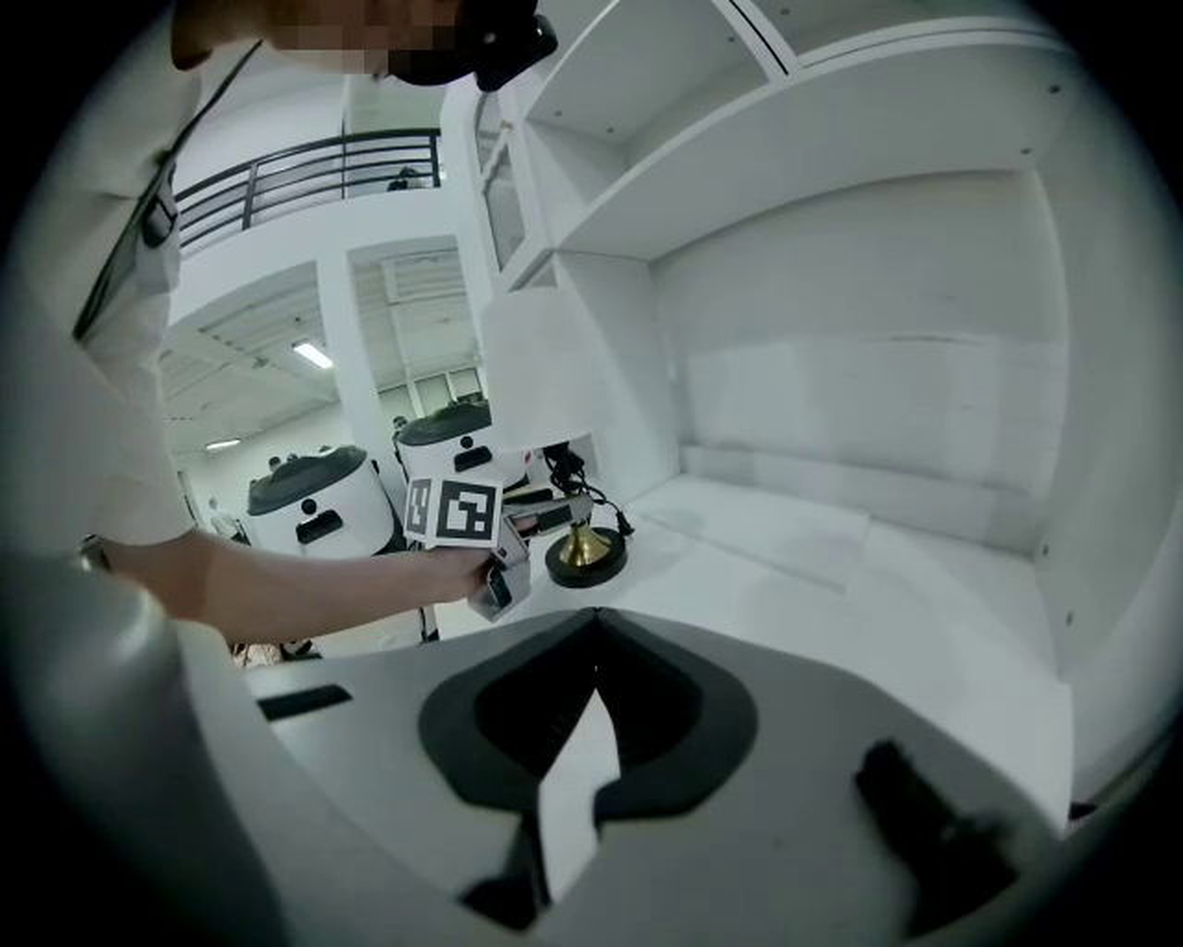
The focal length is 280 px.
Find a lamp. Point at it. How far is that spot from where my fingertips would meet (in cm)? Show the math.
Where the fingertips would meet: pixel (578, 604), depth: about 10.7 cm
Lamp: pixel (548, 400), depth: about 28.4 cm
Forward = object depth - fingertip depth = 28.4 - 10.7 = 17.7 cm
Right of the fingertips: about -4.2 cm
Down from the fingertips: about -12.9 cm
Distance = sqrt(forward^2 + right^2 + down^2) = sqrt(17.7^2 + (-4.2)^2 + (-12.9)^2) = 22.3 cm
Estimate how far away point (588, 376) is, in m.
0.31
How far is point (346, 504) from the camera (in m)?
0.79
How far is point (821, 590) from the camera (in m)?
0.26
